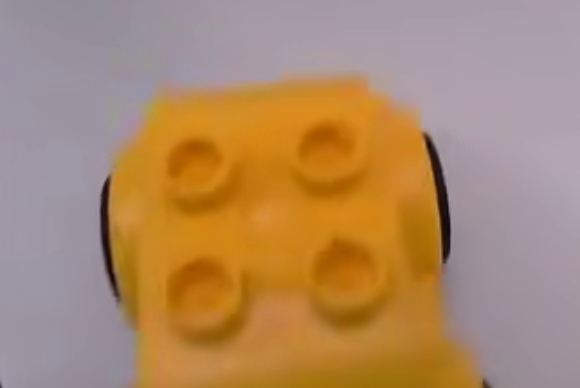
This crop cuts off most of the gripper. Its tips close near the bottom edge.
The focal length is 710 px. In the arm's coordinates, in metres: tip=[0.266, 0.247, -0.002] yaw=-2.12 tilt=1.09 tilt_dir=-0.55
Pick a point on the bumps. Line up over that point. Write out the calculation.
Bumps: pixel (204, 296)
Spot straight below the gripper: (346, 378)
Offset right in the image ≈ -0.016 m
Offset up in the image ≈ 0.004 m
Image right, in the arm's axes = (cos(yaw), sin(yaw)) = (cos(-2.12), sin(-2.12)) = (-0.522, -0.853)
Image up, in the arm's axes = (-sin(yaw), cos(yaw)) = (0.853, -0.522)
Move = offset right · image right + offset up · image up = -0.016 · (-0.522, -0.853) + 0.004 · (0.853, -0.522) = (0.012, 0.012) m
Target = tip + move = (0.266, 0.247) + (0.012, 0.012) = (0.278, 0.259) m
Length of the move = √(0.012² + 0.012²) = 0.017 m
Lined up before moving (within 0.02 m)? 0.017 < 0.02, so yes
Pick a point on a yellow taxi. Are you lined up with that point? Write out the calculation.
Yellow taxi: pixel (287, 239)
Spot straight below the gripper: (346, 378)
Offset right in the image ≈ -0.007 m
Offset up in the image ≈ 0.011 m
Image right, in the arm's axes = (cos(yaw), sin(yaw)) = (cos(-2.12), sin(-2.12)) = (-0.522, -0.853)
Image up, in the arm's axes = (-sin(yaw), cos(yaw)) = (0.853, -0.522)
Move = offset right · image right + offset up · image up = -0.007 · (-0.522, -0.853) + 0.011 · (0.853, -0.522) = (0.013, 0.000) m
Target = tip + move = (0.266, 0.247) + (0.013, 0.000) = (0.279, 0.247) m
Length of the move = √(0.013² + 0.000²) = 0.013 m
Lined up (within 0.02 m)? 0.013 < 0.02, so yes
